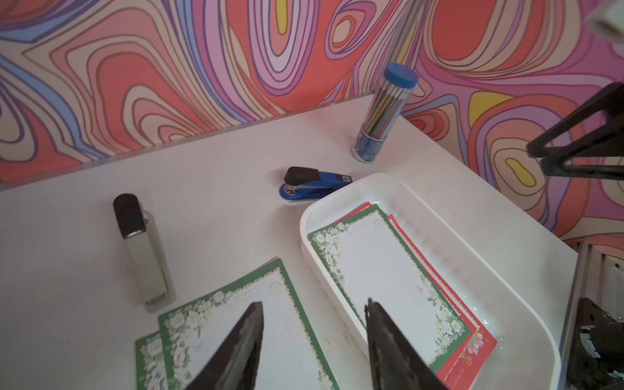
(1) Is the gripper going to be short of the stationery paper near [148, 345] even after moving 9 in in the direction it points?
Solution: No
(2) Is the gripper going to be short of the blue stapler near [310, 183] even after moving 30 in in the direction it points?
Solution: No
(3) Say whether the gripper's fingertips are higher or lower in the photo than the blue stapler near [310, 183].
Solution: Lower
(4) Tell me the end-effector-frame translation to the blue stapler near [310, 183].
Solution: 0.2 in to the left, 3.5 in down, 12.6 in forward
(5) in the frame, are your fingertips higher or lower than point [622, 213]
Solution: Lower
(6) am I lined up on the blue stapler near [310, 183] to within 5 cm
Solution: No
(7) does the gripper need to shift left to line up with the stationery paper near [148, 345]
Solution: Yes
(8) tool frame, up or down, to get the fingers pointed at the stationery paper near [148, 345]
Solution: Down
